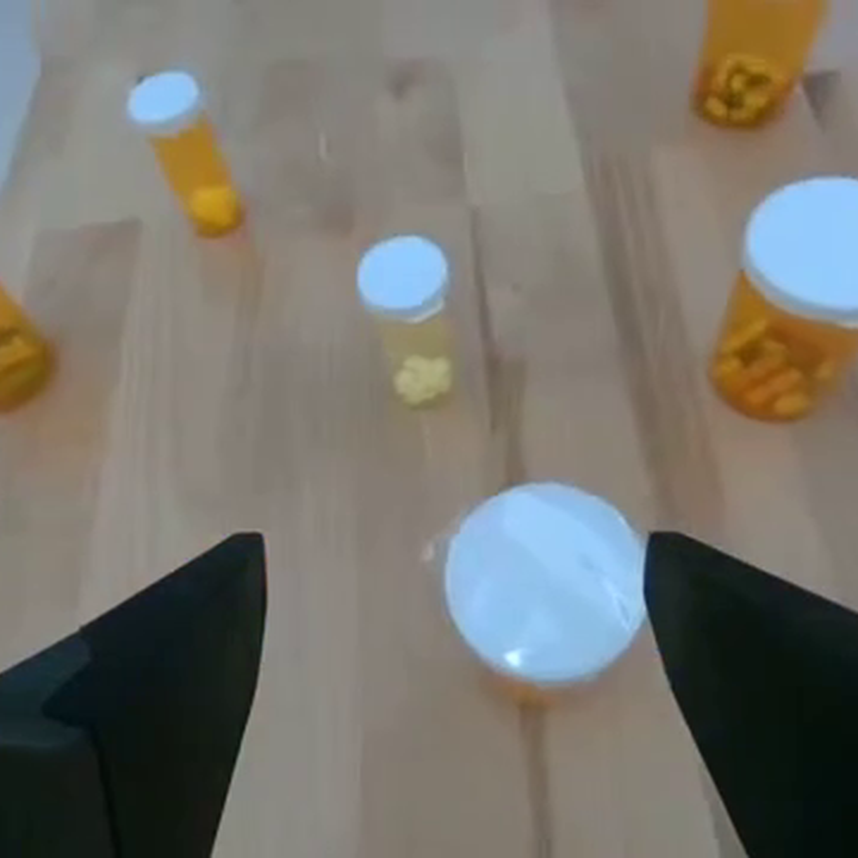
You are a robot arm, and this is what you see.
Left or right: which way does the white-capped amber bottle @ x=401, y=270 travel to reach the slimmer orange bottle @ x=163, y=108 in this shot?
Answer:
left
To head to the white-capped amber bottle @ x=401, y=270, should the slimmer orange bottle @ x=163, y=108 move down or up in the image?
Answer:
down
Is the white-capped amber bottle @ x=401, y=270 too wide to go between the gripper's fingers at their full opening of 48 mm? (yes/no)
Answer:
no
